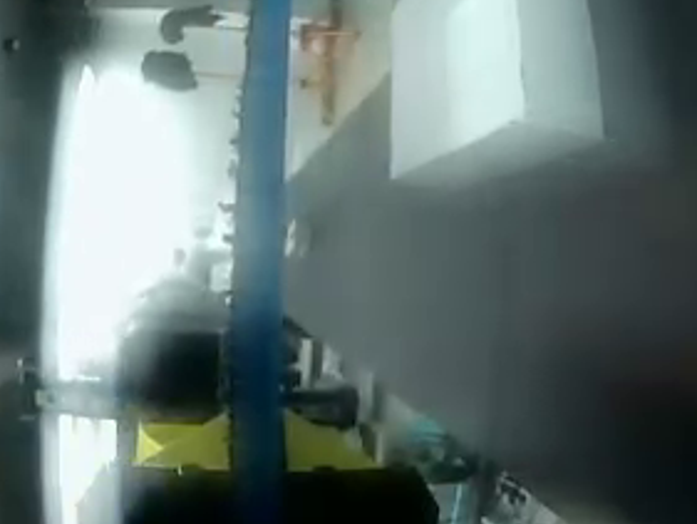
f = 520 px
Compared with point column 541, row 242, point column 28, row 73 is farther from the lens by 324.3 centimetres.
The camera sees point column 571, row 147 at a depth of 50.5 centimetres.
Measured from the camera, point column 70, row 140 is 401.8 centimetres away.
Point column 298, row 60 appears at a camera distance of 466.1 centimetres.
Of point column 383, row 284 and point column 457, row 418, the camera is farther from point column 383, row 284.
